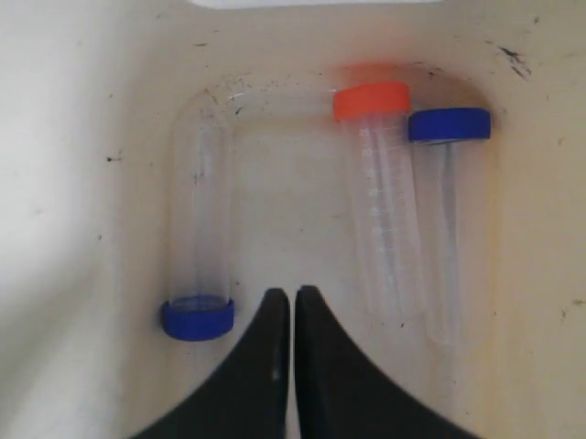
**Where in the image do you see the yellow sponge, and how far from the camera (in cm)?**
No yellow sponge visible.

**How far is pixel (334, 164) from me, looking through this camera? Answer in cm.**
22.1 centimetres.

